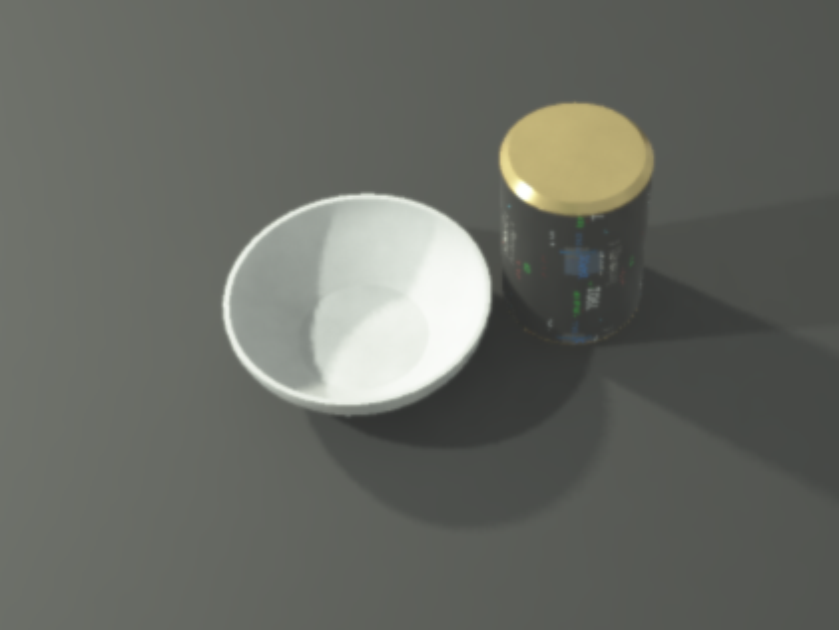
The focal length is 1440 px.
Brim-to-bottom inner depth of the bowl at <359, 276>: 3.6 centimeters
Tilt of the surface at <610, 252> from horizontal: 90 degrees
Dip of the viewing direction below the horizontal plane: 52 degrees
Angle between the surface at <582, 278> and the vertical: 0 degrees
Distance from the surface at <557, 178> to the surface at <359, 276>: 14.8 centimeters
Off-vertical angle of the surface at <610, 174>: 90 degrees
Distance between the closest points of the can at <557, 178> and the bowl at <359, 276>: 1.0 centimeters
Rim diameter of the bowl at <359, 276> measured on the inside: 12.9 centimeters
